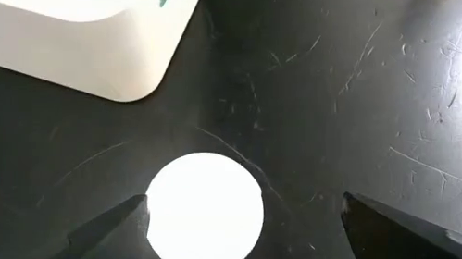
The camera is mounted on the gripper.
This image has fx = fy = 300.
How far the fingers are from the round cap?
1.8 centimetres

